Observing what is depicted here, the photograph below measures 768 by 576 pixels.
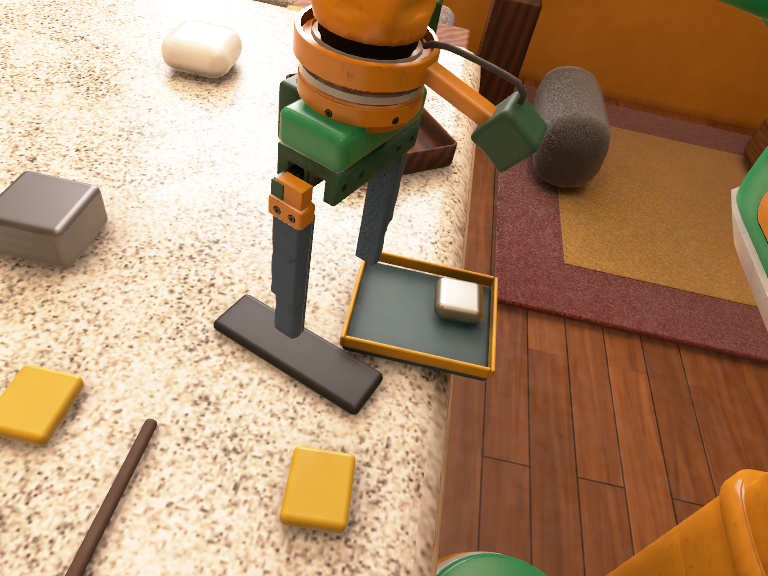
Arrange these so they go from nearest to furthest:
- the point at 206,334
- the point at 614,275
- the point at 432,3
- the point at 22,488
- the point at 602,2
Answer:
1. the point at 432,3
2. the point at 22,488
3. the point at 206,334
4. the point at 614,275
5. the point at 602,2

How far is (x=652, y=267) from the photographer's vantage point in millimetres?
2107

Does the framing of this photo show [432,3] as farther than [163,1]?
No

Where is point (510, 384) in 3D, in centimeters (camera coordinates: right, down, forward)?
(37.7, 28.7, 169.1)

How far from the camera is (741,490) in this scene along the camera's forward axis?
1.986ft

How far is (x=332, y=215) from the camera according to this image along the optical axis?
66.2 centimetres

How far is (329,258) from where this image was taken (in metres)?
0.614

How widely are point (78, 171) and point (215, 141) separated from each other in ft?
0.537

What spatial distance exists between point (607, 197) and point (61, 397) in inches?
91.09

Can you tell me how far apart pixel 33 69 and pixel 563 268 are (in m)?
1.704

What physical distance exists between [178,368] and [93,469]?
0.338 feet

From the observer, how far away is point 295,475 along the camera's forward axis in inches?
16.92

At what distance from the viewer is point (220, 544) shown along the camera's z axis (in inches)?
15.87

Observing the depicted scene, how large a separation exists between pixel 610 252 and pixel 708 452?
0.788 m

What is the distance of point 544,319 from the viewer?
189.3 cm

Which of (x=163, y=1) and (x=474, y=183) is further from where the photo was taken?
(x=474, y=183)

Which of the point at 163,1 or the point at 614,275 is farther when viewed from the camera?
the point at 614,275

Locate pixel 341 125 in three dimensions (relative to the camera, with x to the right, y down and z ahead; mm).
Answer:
(-20, -77, 269)

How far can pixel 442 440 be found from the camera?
0.509m

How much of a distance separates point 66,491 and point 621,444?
1.527m

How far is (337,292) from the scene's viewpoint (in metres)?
0.582

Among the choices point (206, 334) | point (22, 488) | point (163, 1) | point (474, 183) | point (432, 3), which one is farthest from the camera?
point (474, 183)

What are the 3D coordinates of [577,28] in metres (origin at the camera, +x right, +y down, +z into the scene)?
(0.984, -1.319, 2.886)
